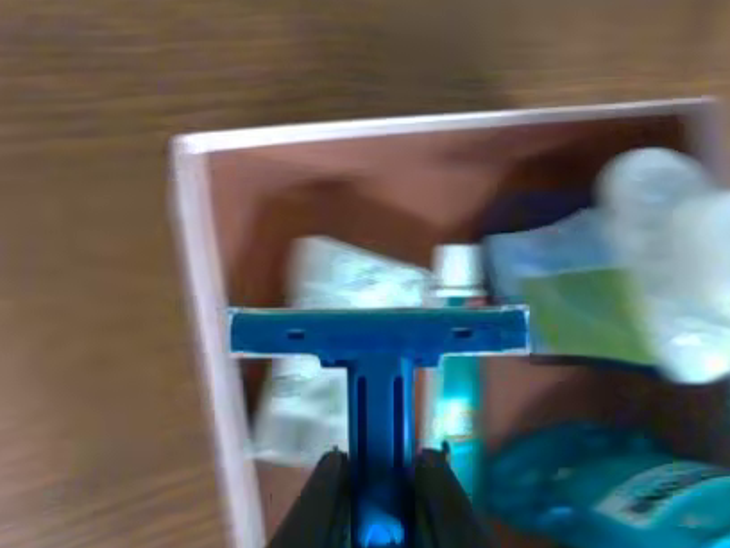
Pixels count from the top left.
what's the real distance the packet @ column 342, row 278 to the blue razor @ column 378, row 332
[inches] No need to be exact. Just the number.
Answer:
6
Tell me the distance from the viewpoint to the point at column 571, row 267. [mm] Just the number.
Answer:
210
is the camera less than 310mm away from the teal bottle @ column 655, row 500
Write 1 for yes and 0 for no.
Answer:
1
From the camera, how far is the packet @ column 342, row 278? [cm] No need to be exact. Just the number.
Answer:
22
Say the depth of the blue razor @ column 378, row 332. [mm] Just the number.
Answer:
83
